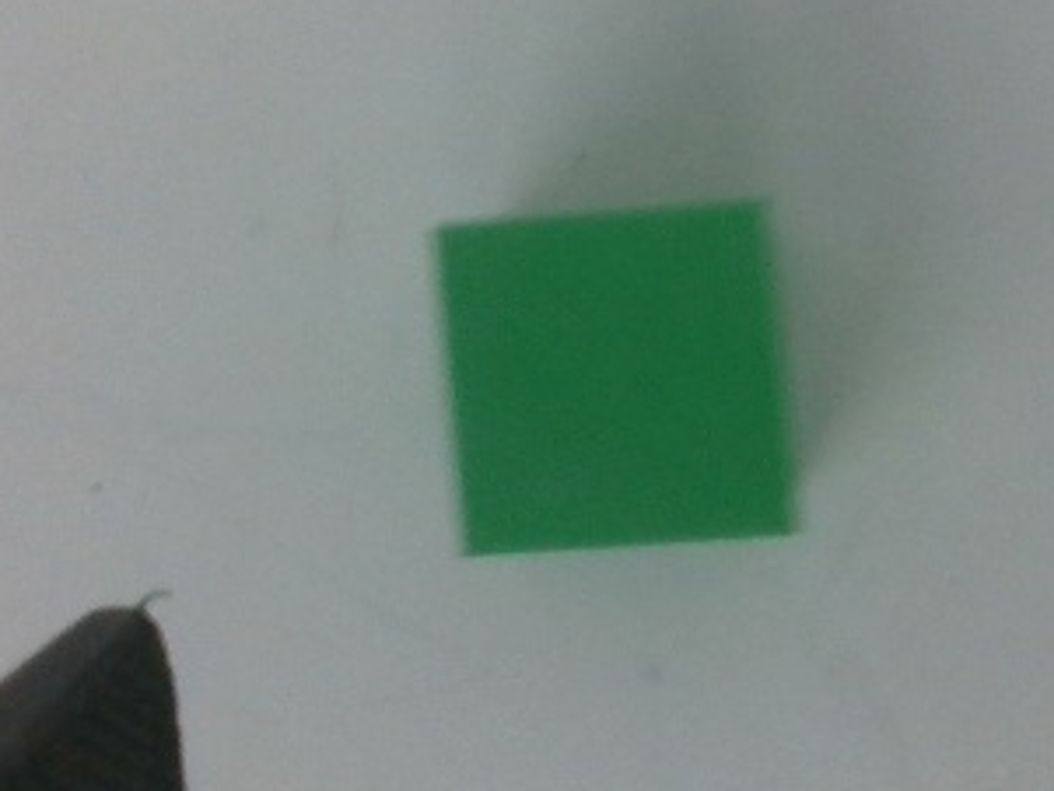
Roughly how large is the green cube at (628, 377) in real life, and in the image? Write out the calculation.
Actual size ≈ 4.8 cm
Edges: (451, 392), (790, 364)
Size in the image = √((790 − 451)² + (392 − 364)²) = 340 px
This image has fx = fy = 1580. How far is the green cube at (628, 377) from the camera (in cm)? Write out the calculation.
Depth = focal length × actual size / size in the image = 1580 × 4.8 / 340 = 22.3 cm
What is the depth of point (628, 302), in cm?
22.3
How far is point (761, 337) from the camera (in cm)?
22.1
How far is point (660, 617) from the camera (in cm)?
27.4
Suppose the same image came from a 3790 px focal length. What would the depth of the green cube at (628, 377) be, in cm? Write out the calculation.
Depth = focal length × actual size / size in the image = 3790 × 4.8 / 340 = 53.5 cm
